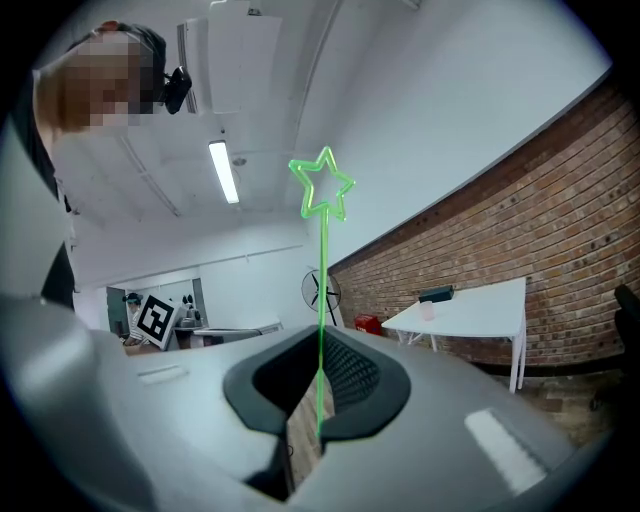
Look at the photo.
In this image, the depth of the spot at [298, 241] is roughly 11.0 feet.
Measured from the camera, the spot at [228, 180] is 6.0 feet away.
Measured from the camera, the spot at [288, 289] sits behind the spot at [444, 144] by 7.6 feet.
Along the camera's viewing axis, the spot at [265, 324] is 7.9 feet out.
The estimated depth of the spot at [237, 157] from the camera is 5.2 feet.
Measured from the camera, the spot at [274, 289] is 9.5 feet away.
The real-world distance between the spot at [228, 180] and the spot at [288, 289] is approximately 7.3 feet.
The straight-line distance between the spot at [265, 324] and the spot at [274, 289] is 2.3 feet.
